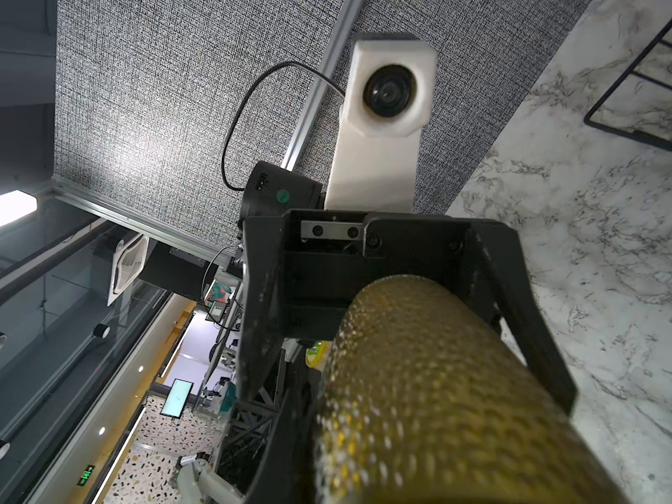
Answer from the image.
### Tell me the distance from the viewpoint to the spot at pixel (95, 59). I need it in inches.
The camera is 22.0 in from the spot at pixel (95, 59).

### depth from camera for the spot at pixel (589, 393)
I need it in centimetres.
I'd estimate 33.3 cm.

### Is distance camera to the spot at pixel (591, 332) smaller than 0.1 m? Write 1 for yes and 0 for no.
0

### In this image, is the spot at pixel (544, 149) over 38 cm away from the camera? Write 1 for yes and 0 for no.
1

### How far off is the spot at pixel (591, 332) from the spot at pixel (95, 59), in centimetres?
Around 97.1 cm.

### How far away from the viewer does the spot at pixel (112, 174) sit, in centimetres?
Roughly 67.0 cm.

